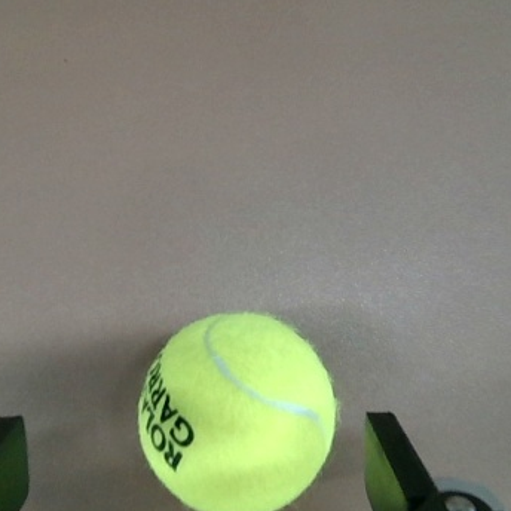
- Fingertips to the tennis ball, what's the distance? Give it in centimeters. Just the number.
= 1.9
